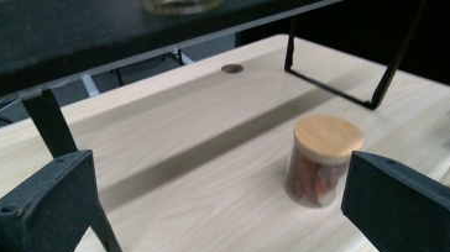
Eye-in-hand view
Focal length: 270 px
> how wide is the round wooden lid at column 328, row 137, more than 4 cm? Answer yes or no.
yes
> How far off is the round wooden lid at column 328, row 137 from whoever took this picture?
about 27.5 cm
